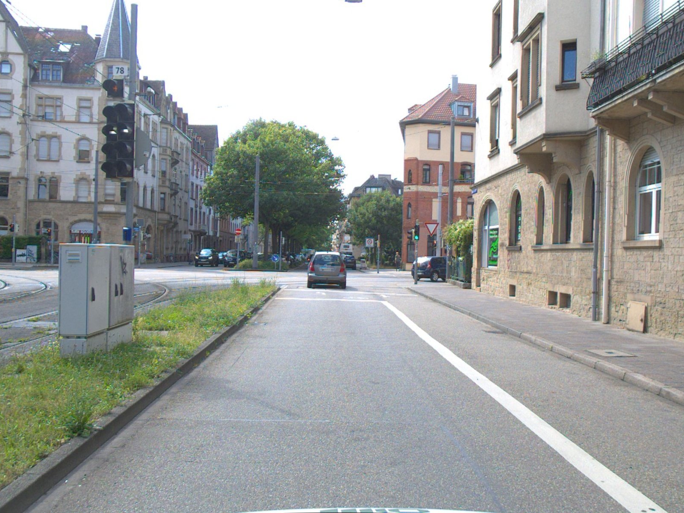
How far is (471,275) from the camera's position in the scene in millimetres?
31272

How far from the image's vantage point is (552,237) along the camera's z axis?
2057cm

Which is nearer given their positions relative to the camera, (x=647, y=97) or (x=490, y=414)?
(x=490, y=414)

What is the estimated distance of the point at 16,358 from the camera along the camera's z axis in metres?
8.77

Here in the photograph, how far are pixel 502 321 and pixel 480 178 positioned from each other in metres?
14.5

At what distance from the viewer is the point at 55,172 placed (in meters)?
63.9

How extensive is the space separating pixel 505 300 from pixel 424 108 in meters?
49.7

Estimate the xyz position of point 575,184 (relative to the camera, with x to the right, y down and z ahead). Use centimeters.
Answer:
(631, -187, 1868)

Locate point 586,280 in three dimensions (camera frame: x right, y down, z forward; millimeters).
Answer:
(6276, 594, 17742)

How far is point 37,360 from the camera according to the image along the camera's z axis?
795cm

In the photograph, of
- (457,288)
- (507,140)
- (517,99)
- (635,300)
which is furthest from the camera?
(457,288)

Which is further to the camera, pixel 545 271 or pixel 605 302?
pixel 545 271

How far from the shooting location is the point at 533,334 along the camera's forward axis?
45.3 feet

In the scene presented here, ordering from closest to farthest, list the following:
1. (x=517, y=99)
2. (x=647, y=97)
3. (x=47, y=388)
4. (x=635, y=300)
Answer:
(x=47, y=388) → (x=647, y=97) → (x=635, y=300) → (x=517, y=99)

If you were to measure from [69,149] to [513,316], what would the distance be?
183ft

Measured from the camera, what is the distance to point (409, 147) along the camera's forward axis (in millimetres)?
70041

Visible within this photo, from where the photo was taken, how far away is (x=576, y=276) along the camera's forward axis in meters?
18.5

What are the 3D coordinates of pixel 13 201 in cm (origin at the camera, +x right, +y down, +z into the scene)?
(-2982, -479, 6251)

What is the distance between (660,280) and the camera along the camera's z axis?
13881 millimetres

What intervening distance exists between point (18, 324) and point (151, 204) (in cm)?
6430

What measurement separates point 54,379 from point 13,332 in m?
5.44

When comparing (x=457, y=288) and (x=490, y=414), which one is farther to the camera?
(x=457, y=288)

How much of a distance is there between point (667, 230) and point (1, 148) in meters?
62.1
